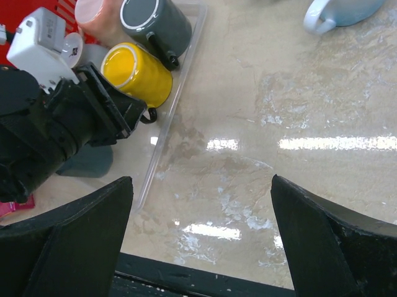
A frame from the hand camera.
Ignoring sideways offset, the dark grey mug seen at (156, 25) is ahead of the fingertips along the tool axis by 287 mm.
The Euclidean distance from the gripper fingertips to the pink mug seen at (99, 15) is 385 mm.
The left/right gap between the gripper fingers and the dark grey mug seen at (156, 25) measures 68 mm left.
